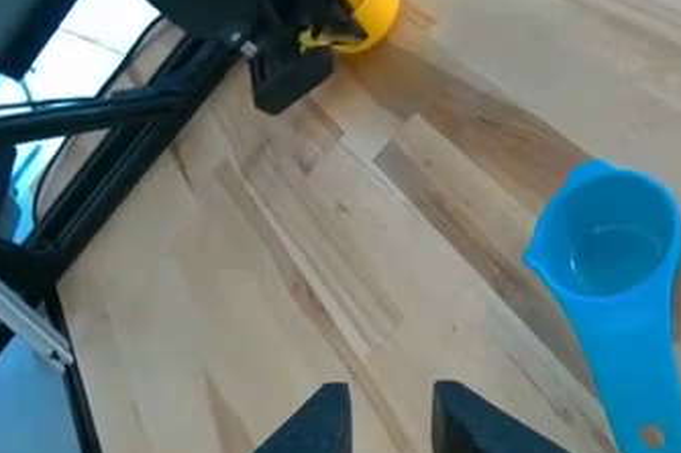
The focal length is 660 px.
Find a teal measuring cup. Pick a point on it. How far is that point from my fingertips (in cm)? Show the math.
Where the fingertips would meet: pixel (398, 408), depth ≈ 10.9 cm
Teal measuring cup: pixel (604, 249), depth ≈ 32.7 cm
Forward = object depth - fingertip depth = 32.7 - 10.9 = 21.8 cm
Right of the fingertips ≈ 12.3 cm
Down from the fingertips ≈ -4.1 cm
Total distance = √(forward² + right² + down²) = √(21.8² + 12.3² + (-4.1)²) = 25.4 cm
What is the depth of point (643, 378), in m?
0.279
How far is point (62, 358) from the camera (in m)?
0.612
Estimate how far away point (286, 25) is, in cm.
38.2
